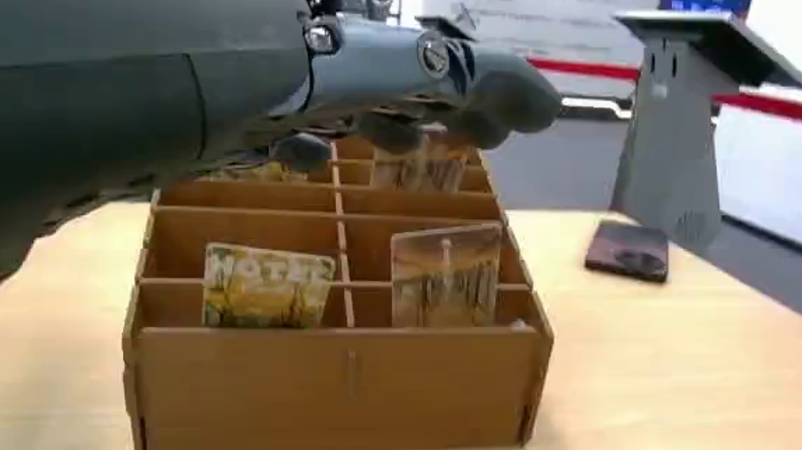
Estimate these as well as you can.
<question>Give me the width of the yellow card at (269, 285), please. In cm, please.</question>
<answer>Just about 5.7 cm.</answer>
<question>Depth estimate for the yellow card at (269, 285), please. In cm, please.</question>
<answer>Depth: 27.5 cm.</answer>
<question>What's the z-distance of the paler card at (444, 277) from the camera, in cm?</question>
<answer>Estimated at 30.6 cm.</answer>
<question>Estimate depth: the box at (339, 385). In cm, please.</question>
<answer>The depth is 30.0 cm.</answer>
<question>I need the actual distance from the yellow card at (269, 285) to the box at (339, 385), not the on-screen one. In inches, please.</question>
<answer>That's roughly 2.5 in.</answer>
